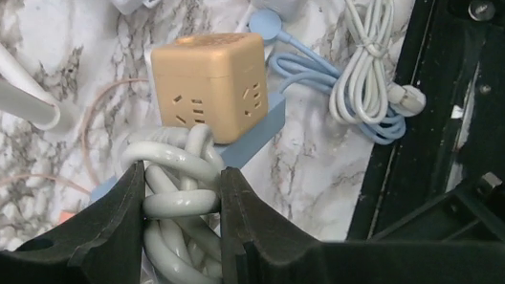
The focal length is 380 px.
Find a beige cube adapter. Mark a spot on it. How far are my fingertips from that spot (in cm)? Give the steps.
Where the fingertips would meet: pixel (189, 176), depth ≈ 14.9 cm
Beige cube adapter: pixel (209, 80), depth ≈ 21.1 cm
Ahead = object depth − fingertip depth = 21.1 − 14.9 = 6.2 cm
Right of the fingertips ≈ 0.9 cm
Down from the fingertips ≈ -4.6 cm
Straight-line distance = √(ahead² + right² + down²) = √(6.2² + 0.9² + (-4.6)²) = 7.8 cm
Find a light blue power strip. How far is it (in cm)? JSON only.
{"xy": [235, 153], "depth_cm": 23.6}
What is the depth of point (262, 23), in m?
0.414
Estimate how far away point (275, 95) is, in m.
0.279
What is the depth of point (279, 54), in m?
0.439
